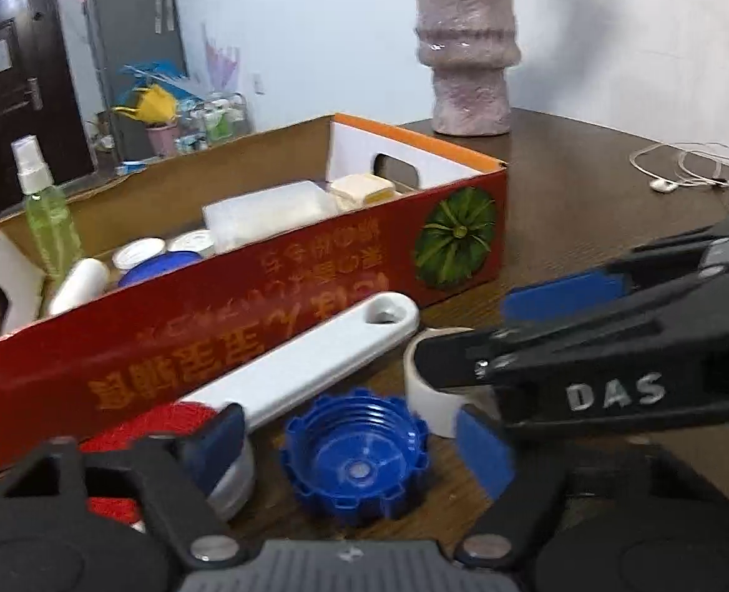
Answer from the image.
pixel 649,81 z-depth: 0.514 m
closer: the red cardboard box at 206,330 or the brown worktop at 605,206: The red cardboard box
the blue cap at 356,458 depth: 0.169 m
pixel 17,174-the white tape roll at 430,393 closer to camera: The white tape roll at 430,393
